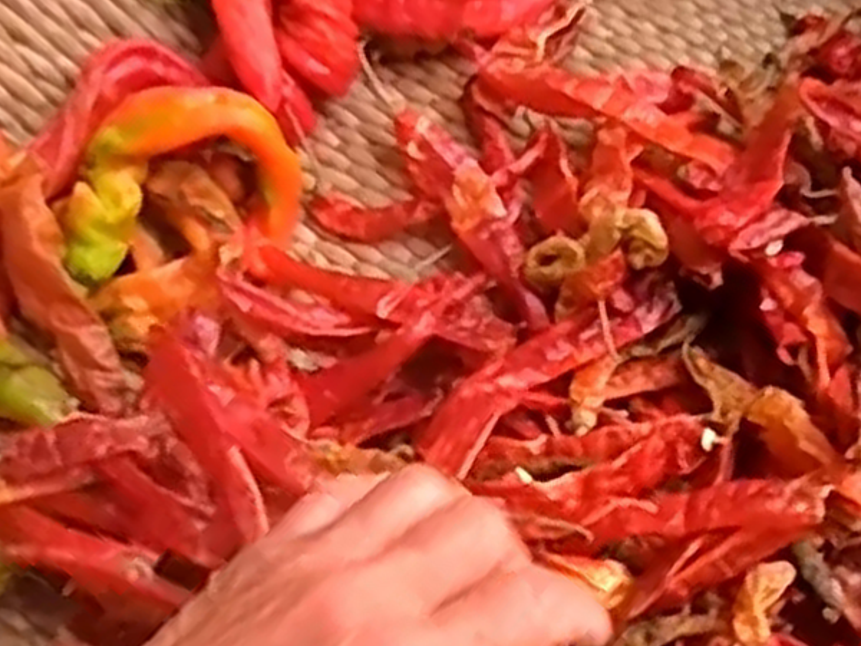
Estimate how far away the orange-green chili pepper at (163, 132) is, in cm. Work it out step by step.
Endpoints: (61, 206), (300, 206)
Actual size: about 9.0 cm
Apparent size = 300 - 61 = 239 px
Focal length: about 1100 px
Depth = focal length * actual size / apparent size = 1100 * 9.0 / 239 = 41.4 cm
